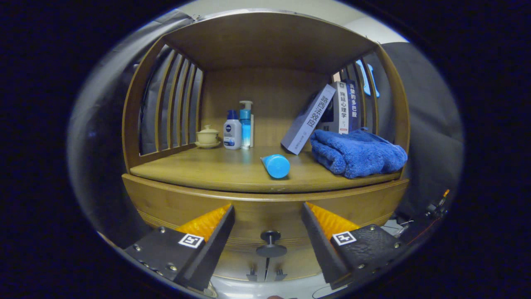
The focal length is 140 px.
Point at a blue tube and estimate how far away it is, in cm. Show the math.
Position in the image: (276, 166)
Edges: (266, 170), (288, 161)
Apparent size = √((288 - 266)² + (170 - 161)²) = 24 px
Actual size ≈ 3.2 cm
Depth = focal length · actual size / apparent size = 140 · 3.2 / 24 = 18.7 cm
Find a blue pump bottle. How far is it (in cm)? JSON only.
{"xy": [246, 125], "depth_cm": 43.1}
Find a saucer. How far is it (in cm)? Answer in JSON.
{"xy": [208, 145], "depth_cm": 41.5}
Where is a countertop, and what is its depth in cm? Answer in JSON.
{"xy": [215, 170], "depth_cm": 20.9}
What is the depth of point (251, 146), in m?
0.475
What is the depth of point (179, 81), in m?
0.295
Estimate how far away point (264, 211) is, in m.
0.145
